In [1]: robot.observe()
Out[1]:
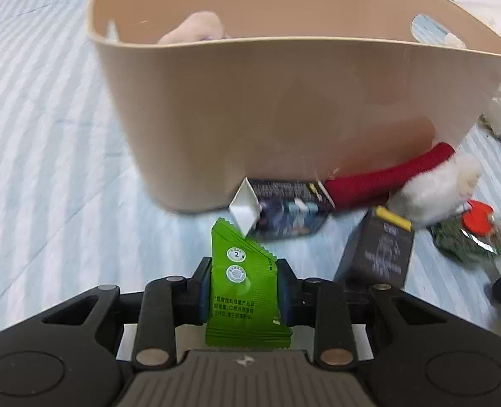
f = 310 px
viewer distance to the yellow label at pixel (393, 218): 16.2 centimetres.
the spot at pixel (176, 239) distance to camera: 17.1 centimetres.
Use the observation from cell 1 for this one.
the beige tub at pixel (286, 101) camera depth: 11.9 centimetres.
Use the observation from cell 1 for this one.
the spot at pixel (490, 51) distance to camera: 18.1 centimetres.
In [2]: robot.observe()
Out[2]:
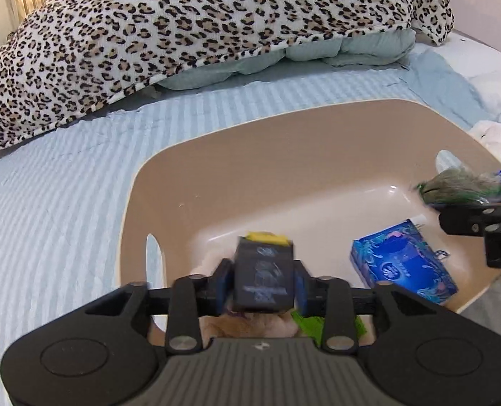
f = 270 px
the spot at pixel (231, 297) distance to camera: 12.4 centimetres.
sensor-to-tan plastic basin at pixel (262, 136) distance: 23.2 centimetres.
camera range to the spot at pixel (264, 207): 28.1 centimetres.
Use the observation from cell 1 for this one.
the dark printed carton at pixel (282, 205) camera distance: 15.7 centimetres.
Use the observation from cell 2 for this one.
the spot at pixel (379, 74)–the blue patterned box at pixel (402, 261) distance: 51.1 centimetres.
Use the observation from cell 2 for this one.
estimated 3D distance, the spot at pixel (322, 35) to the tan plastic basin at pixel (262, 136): 40.0 centimetres.
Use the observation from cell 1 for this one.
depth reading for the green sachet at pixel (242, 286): 12.5 centimetres.
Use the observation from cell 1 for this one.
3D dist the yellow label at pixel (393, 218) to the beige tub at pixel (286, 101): 9.2 centimetres.
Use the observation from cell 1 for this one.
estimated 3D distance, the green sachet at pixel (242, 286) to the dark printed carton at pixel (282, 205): 4.9 centimetres.
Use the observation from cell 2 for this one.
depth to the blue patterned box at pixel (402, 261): 19.6 centimetres.
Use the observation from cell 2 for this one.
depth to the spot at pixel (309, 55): 56.5 centimetres.
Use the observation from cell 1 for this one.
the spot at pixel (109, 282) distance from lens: 15.1 centimetres.
